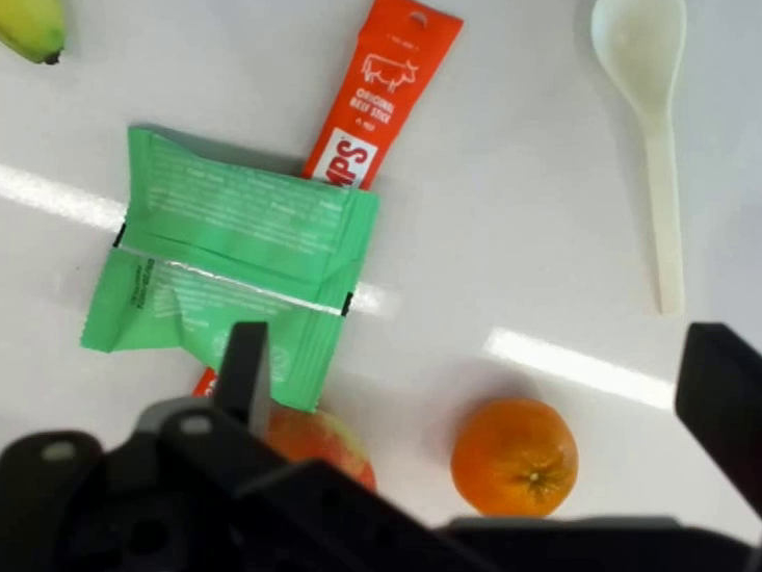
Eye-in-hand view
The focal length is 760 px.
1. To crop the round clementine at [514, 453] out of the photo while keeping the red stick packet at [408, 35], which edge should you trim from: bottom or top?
bottom
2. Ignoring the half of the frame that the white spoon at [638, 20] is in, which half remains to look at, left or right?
left
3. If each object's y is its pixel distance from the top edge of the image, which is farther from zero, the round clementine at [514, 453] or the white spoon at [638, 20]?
the round clementine
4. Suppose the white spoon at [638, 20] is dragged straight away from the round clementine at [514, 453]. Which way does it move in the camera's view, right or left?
right
